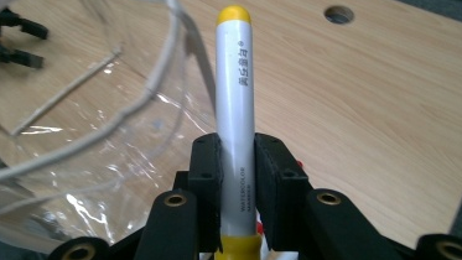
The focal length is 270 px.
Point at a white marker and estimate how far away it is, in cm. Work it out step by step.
Pixel: (235, 118)
Endpoints: (232, 6), (238, 235)
Size in the image = √((238 - 232)² + (235 - 6)²) = 229 px
Real size ≈ 9.2 cm
Depth = focal length × real size / size in the image = 270 × 9.2 / 229 = 10.8 cm
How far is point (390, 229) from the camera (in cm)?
29.2
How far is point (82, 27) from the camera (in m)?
0.48
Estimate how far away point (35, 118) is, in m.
0.39
